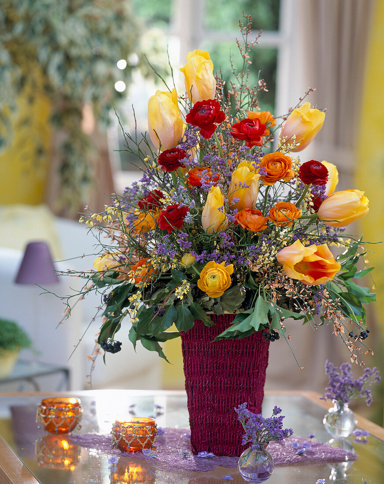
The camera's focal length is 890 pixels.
(1) How long is the red woven vase at [222, 383], as best you can tell (m)? Answer in JSON.
Solution: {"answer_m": 0.20}
(2) distance from camera to the round glass vase at [340, 420] (m)? Answer in JSON.
Solution: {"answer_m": 1.44}
(3) Quick check: width of the bouquet of flowers at [227, 221] (m)? Answer in JSON.
Solution: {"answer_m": 0.40}
(4) How far should the jaws open to grab the round glass vase at [340, 420] (m)? Answer in JSON.
Solution: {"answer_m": 0.05}
(5) Tell me how wide the orange votive candle holder at [59, 414] is. Answer in m. Answer in JSON.
Solution: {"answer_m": 0.07}
(6) How wide is the red woven vase at [222, 383], for grasping purposes (m)? Answer in JSON.
Solution: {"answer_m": 0.11}
